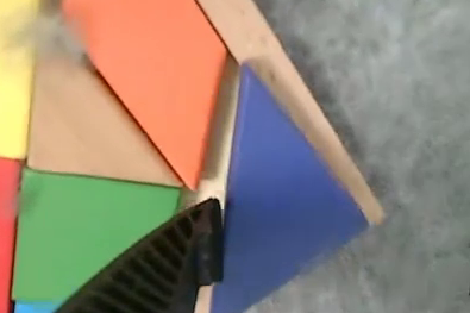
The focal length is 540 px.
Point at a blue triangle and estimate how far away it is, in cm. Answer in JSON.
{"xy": [289, 213], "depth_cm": 12.5}
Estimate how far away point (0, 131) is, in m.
0.12
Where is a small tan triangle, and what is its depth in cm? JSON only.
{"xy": [83, 133], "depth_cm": 11.9}
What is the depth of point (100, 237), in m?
0.13
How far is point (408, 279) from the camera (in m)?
0.15
